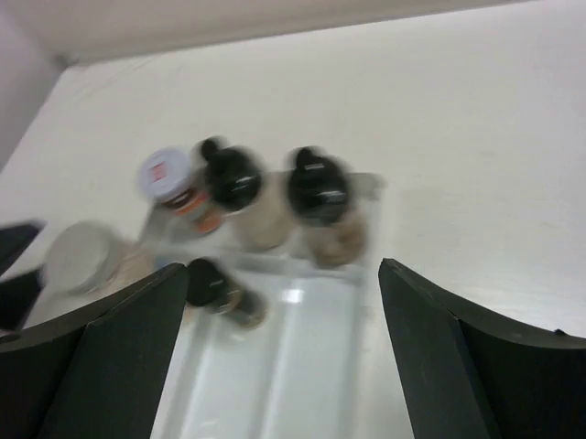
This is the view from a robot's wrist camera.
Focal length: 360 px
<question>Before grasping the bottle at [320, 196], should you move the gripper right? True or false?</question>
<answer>True</answer>
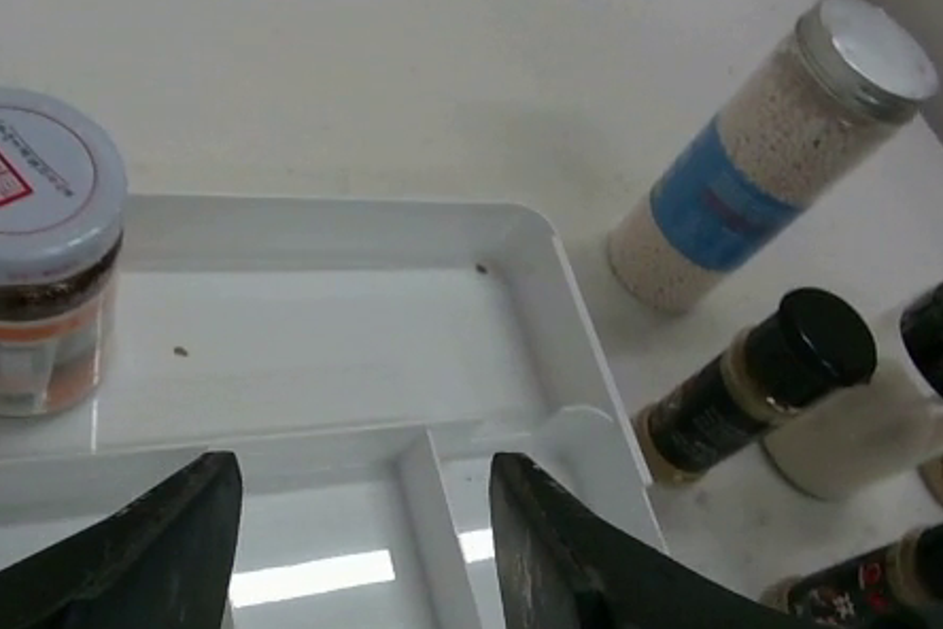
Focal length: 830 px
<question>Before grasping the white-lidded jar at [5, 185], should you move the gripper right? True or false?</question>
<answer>False</answer>
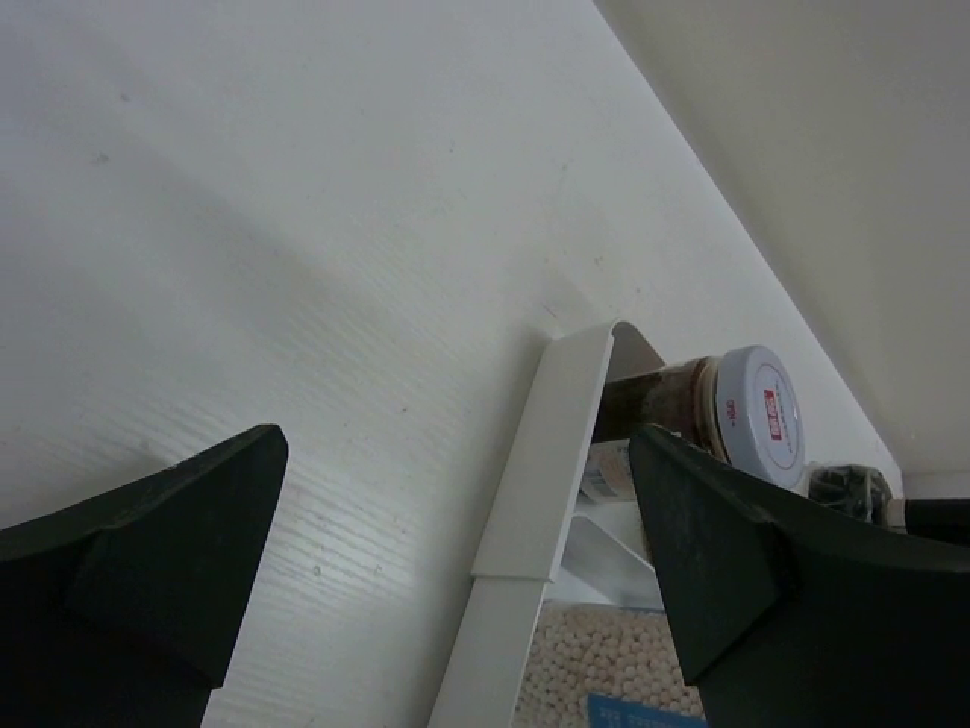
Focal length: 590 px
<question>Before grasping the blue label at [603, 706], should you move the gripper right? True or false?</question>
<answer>True</answer>
